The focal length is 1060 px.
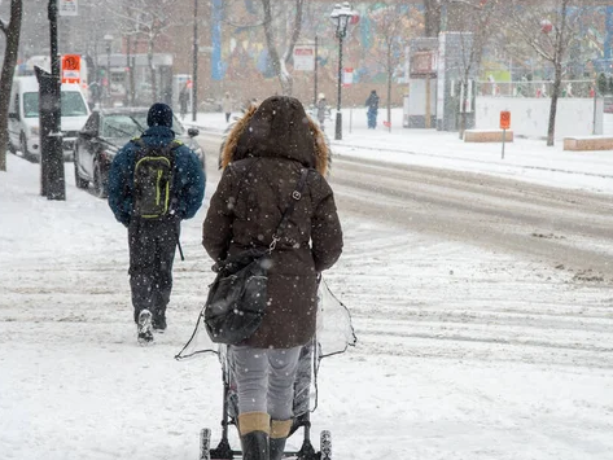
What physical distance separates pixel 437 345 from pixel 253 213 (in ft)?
12.5

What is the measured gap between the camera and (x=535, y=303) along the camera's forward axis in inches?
381

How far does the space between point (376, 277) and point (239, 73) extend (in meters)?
61.5

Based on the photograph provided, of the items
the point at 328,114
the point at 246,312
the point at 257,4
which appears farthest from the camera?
the point at 257,4

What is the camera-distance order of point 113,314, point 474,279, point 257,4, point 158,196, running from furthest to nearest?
point 257,4, point 474,279, point 113,314, point 158,196

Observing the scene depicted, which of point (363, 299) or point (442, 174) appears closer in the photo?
point (363, 299)

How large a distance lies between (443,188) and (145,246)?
13698mm

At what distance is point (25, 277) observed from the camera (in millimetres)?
10996

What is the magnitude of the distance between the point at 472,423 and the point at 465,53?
38915mm

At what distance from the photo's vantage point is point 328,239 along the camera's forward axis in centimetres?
466

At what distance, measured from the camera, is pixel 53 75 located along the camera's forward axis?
1651 centimetres

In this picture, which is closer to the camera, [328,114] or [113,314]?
[113,314]

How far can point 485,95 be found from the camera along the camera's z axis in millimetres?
42219

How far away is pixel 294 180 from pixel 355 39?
7000 cm

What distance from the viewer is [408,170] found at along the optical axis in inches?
1009

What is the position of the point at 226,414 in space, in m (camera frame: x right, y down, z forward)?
(-0.39, 0.89, 5.12)

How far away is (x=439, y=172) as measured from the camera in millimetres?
24779

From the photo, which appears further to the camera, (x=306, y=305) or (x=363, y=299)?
(x=363, y=299)

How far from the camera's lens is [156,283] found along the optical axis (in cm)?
802

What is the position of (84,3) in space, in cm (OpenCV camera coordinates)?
(-1539, -1575, 7338)

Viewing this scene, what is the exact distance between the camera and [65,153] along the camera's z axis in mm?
25312

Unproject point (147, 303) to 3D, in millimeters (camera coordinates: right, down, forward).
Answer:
(-1212, 562, 8024)

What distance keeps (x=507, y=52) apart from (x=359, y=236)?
37473 millimetres
